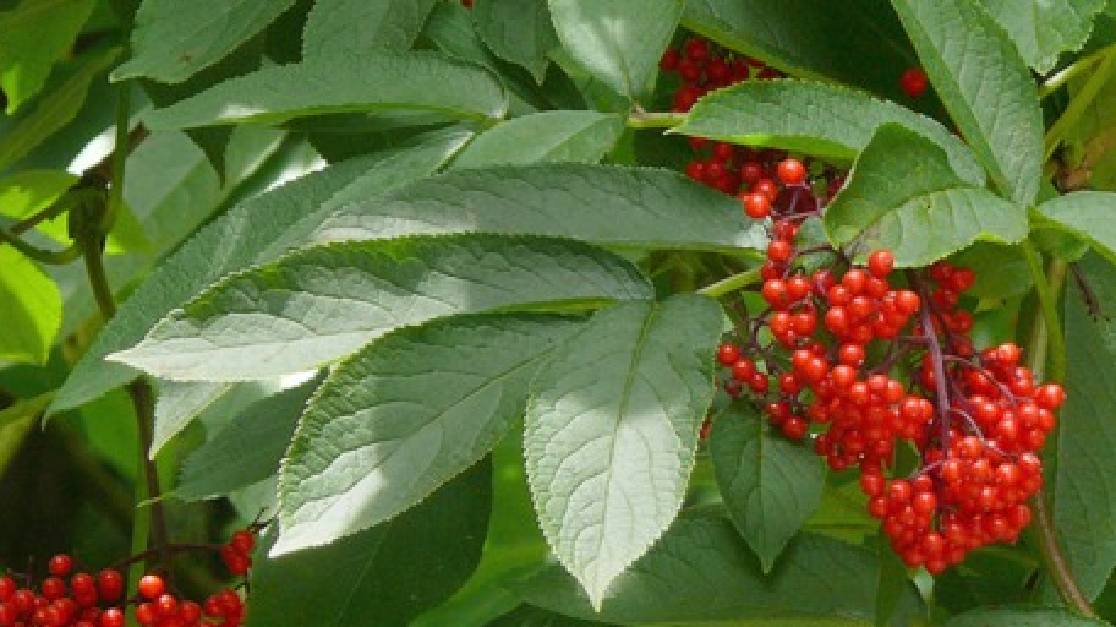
| estimated 3D distance, the small green leaflet at (368,300) to the berry cluster at (889,380) | 0.105 m |
| lens-to-small green leaflet at (368,300) distance | 0.670 m |
| the spot at (520,251) → the spot at (985,520) length | 0.110 m |
| camera-to-berry cluster at (889,380) distance | 0.693 m |
